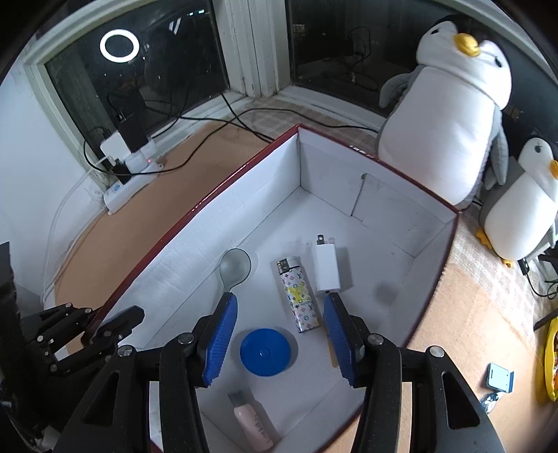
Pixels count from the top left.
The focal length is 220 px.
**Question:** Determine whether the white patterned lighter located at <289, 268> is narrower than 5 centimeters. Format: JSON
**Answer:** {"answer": true}

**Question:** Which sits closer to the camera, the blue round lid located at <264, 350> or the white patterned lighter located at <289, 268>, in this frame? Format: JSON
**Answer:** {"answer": "blue round lid"}

